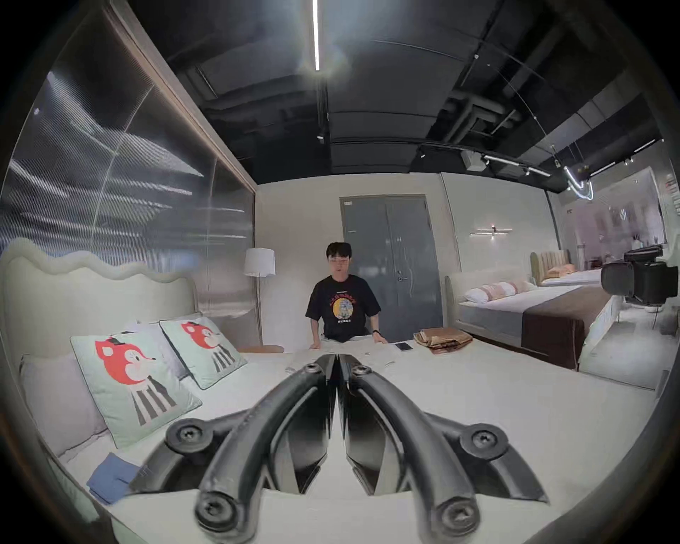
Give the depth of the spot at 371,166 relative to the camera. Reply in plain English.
From the lens, the spot at 371,166 is about 2.94 m away.
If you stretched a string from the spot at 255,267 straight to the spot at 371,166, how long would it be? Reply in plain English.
In the real scene, the spot at 255,267 and the spot at 371,166 are separated by 2.36 m, point to point.
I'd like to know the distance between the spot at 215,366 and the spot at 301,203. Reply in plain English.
Taking depth into account, the spot at 215,366 and the spot at 301,203 are 2.72 m apart.
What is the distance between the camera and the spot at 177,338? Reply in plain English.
The spot at 177,338 is at a depth of 0.74 m.
